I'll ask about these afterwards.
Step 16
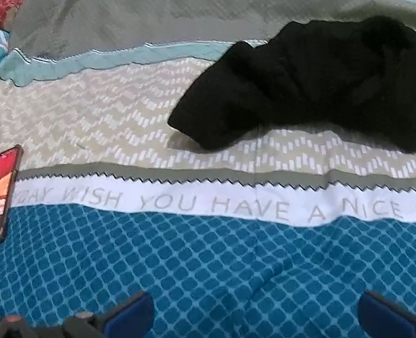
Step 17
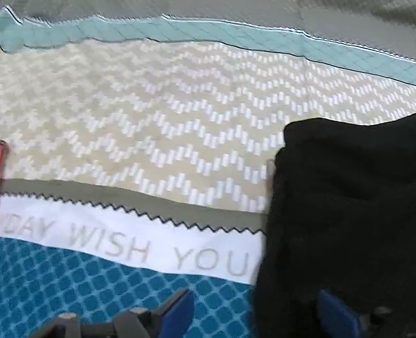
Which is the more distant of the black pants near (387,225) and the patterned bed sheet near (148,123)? The patterned bed sheet, I'd say.
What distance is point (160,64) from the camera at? Maybe 39.0 centimeters.
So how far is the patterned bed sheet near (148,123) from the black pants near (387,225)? About 23.1 centimeters, straight-line.
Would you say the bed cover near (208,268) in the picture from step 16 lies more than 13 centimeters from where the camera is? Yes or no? Yes.
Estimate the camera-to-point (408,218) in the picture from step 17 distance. The camera is 15.7 centimeters from point (408,218) in the picture from step 17.
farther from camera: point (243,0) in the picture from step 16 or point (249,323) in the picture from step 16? Point (243,0) in the picture from step 16 sits farther back.
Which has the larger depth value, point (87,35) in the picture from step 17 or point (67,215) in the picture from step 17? The farther one is point (87,35) in the picture from step 17.
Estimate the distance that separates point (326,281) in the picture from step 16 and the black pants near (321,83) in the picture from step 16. Just about 20.8 centimeters.
